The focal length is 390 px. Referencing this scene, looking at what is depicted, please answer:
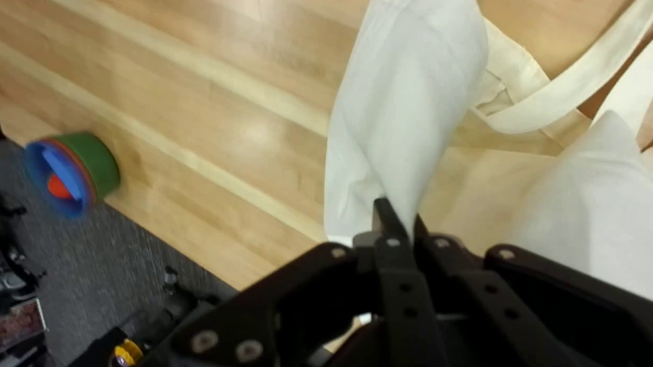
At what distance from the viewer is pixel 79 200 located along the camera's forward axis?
564 millimetres

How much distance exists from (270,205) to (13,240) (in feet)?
15.61

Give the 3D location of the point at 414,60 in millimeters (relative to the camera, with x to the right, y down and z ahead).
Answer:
(36, -51, 159)

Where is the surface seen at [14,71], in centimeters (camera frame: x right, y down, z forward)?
(-47.8, -17.2, 59.1)

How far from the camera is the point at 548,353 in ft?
0.24

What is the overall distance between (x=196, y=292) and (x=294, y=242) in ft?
7.85

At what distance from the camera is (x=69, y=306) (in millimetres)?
4087

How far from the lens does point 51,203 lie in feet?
1.90

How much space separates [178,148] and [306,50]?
0.24 meters

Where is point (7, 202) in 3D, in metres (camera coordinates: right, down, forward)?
(-2.989, 0.183, 3.608)

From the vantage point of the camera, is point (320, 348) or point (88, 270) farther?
point (88, 270)

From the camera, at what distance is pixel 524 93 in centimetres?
27.2

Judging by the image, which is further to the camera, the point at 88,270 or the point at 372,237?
the point at 88,270

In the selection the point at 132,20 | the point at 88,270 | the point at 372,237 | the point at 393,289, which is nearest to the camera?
the point at 393,289

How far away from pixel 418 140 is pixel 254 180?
0.33 m

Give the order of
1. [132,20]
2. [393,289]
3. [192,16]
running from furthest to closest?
[132,20] > [192,16] > [393,289]

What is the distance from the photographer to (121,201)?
618 millimetres

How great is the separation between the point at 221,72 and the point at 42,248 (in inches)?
167.45

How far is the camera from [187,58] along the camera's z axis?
0.42 metres

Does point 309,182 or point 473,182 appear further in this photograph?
point 309,182

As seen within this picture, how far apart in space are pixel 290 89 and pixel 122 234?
2834 mm

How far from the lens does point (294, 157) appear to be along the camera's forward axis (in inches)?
16.33

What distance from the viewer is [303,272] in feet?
0.35
